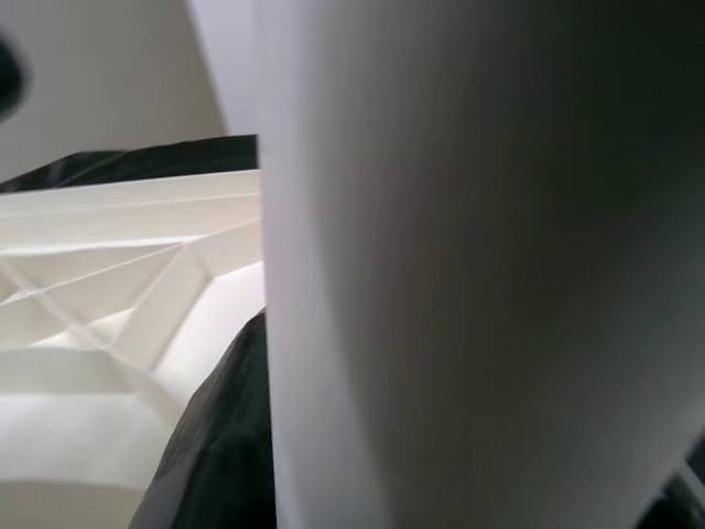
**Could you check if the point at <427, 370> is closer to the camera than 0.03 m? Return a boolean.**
false

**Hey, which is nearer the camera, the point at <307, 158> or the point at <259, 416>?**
the point at <259, 416>

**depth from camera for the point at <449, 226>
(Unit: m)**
~0.045 m

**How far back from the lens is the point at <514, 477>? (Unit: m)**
~0.061 m

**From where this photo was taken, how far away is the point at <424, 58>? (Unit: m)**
~0.047 m

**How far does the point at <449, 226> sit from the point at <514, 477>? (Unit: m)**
~0.039 m

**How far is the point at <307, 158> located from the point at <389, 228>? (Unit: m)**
~0.054 m

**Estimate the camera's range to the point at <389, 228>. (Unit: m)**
~0.049 m

